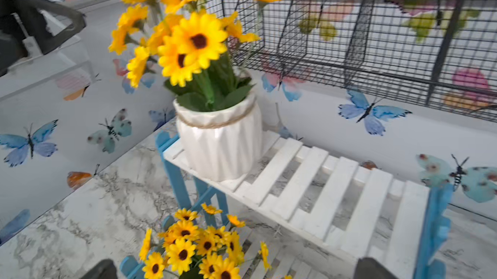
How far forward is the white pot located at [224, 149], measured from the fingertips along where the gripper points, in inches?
5.7 in
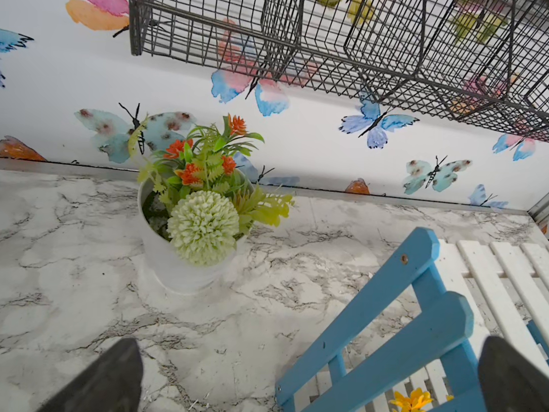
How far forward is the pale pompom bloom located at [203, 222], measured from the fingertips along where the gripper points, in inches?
7.2 in
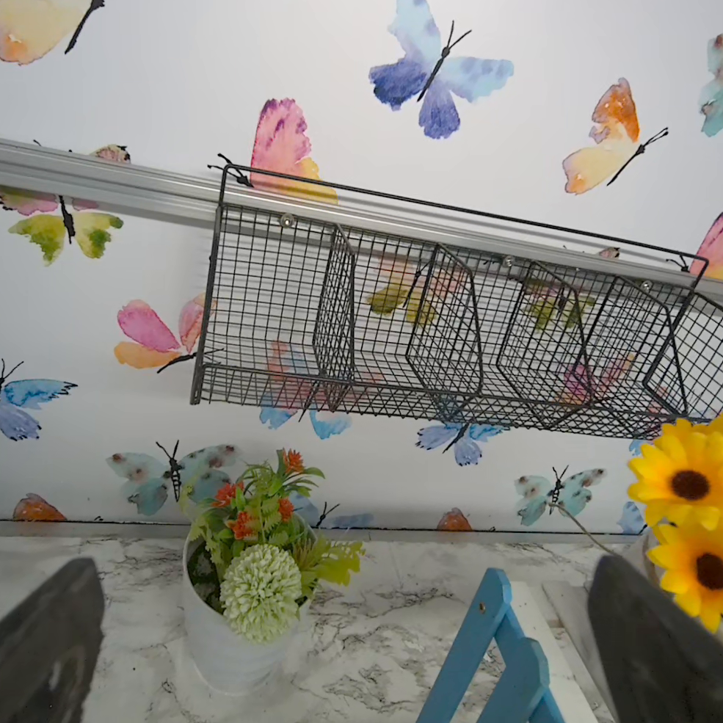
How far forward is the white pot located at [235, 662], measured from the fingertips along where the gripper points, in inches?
7.4 in
